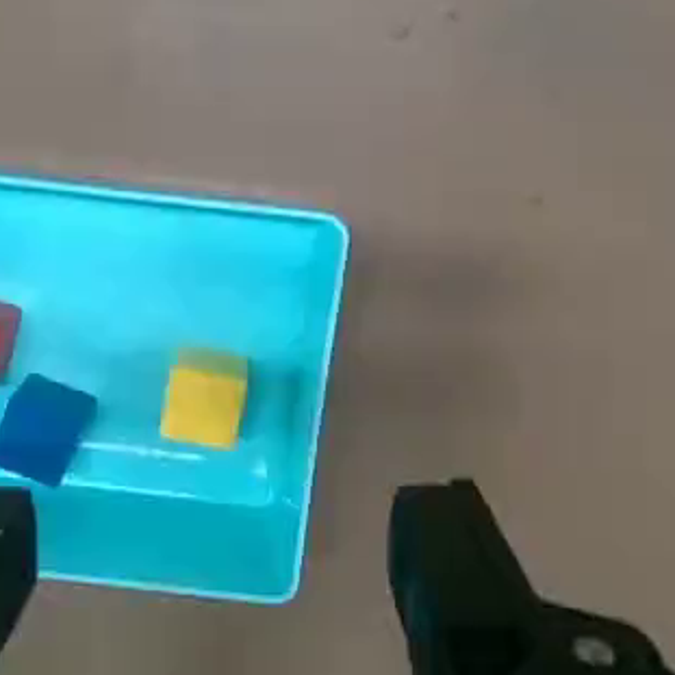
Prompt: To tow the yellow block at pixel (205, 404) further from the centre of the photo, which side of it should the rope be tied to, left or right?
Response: left

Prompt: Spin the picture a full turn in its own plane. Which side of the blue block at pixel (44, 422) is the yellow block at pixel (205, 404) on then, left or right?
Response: right

